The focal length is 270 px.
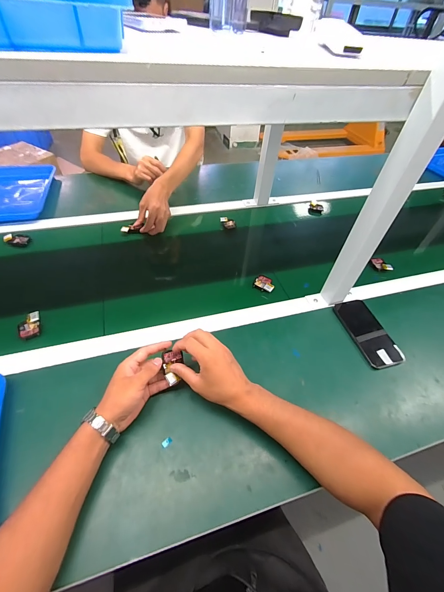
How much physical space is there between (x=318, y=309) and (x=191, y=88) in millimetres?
480

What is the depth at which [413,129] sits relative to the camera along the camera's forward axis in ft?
1.209

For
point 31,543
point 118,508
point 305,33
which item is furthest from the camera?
point 305,33

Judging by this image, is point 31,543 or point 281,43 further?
point 281,43

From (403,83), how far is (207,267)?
3.507ft

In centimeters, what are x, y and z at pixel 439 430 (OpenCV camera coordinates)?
(36.4, 22.5, 45.4)

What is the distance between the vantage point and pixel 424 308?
2.139 ft

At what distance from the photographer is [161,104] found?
0.938 feet

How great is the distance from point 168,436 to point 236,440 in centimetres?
10.7

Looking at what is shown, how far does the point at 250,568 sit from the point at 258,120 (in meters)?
0.668

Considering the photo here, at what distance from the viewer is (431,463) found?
98.1 centimetres

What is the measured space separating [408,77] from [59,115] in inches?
15.91

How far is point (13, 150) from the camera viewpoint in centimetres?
191.8

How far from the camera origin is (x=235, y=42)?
1.487 ft

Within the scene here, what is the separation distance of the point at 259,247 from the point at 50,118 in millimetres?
775

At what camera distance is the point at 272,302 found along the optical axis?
0.630 m

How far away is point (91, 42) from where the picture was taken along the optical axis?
0.260 metres

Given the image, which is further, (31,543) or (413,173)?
(413,173)

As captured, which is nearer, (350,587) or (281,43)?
(281,43)

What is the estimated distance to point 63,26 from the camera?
246mm

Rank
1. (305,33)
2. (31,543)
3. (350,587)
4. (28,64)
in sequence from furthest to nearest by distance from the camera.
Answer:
(350,587) → (305,33) → (31,543) → (28,64)

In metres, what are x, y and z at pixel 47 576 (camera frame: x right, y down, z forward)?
(-0.191, 0.306, 0.297)

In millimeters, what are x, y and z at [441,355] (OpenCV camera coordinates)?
(454, 124, 561)
